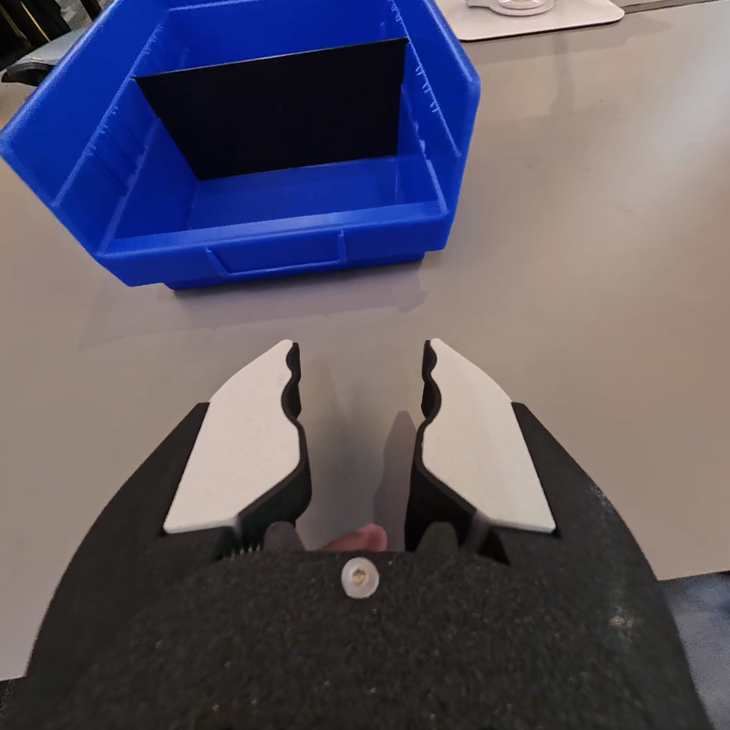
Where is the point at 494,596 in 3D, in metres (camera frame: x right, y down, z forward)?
(0.020, 0.035, 0.047)

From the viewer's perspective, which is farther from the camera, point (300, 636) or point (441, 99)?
point (441, 99)

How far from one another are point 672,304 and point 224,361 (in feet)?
0.93

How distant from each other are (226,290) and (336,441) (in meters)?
0.14

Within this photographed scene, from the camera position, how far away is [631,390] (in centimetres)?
16.9

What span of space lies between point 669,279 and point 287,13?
395 millimetres

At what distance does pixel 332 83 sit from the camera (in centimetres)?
22.9

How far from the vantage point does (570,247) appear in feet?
0.72

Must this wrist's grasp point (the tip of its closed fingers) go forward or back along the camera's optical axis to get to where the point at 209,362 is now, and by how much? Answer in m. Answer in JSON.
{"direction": "forward", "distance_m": 0.052}

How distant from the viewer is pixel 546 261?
0.22 meters

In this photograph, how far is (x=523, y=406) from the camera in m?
0.09

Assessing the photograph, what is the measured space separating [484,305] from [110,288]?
0.894 ft

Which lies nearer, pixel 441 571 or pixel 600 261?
pixel 441 571

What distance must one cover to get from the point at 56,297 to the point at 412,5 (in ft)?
1.07

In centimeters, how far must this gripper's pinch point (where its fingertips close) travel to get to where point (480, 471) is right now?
8.5

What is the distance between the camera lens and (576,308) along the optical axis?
7.72 inches

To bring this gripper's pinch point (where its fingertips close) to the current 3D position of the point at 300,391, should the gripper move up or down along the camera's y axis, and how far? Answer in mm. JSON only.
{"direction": "down", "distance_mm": 25}

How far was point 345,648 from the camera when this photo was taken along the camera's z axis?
42 millimetres

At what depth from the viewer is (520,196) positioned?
0.25 metres

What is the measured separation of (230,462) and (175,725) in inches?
1.67

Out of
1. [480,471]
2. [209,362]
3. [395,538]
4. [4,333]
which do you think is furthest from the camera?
[4,333]

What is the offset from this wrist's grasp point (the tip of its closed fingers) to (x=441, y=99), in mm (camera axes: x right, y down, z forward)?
(42, -131, 19)

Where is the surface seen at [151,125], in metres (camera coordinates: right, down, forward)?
(-0.160, -0.179, 0.228)

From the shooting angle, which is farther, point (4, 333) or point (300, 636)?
point (4, 333)

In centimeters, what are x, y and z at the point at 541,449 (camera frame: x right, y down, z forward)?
(4.4, 2.1, 7.6)

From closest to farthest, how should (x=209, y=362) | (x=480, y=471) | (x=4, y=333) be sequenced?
(x=480, y=471) < (x=209, y=362) < (x=4, y=333)

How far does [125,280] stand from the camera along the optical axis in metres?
0.19
